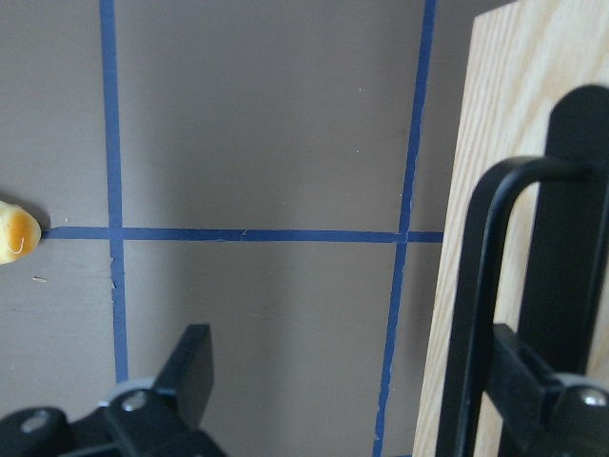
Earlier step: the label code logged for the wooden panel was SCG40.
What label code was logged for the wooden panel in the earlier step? SCG40
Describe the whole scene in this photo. A grey surface is marked with a grid of blue lines, and a small yellowish object sits at the left edge. On the right is a light wooden panel with a black handle mounted on it. Dark gripper fingers reach in from the bottom, with one of them at the handle.
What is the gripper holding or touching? The black handle
From where the camera sits, does the handle at pixel x=473, y=315 lie nearer than the surface at x=54, y=67? Write 1 for yes and 0 for no. 1
Verify: the surface at x=166, y=281 has smaller depth from the camera than the surface at x=588, y=312. Write 1 for yes and 0 for no. 0
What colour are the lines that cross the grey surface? The lines are blue.
